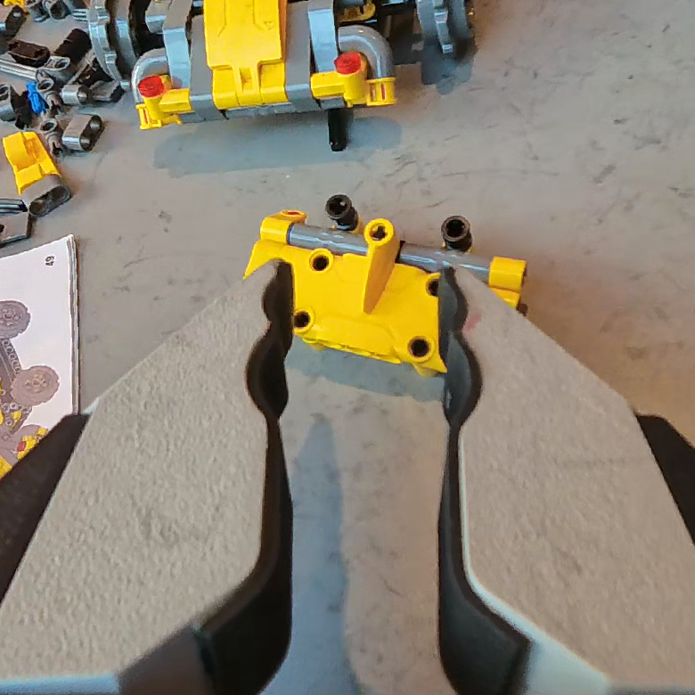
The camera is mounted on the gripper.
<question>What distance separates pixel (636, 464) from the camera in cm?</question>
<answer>The depth is 8.5 cm.</answer>
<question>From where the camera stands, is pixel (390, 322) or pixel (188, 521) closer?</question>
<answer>The nearer one is pixel (188, 521).</answer>
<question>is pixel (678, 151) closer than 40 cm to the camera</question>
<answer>yes</answer>
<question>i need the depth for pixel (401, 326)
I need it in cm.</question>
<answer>Somewhere near 17.8 cm.</answer>
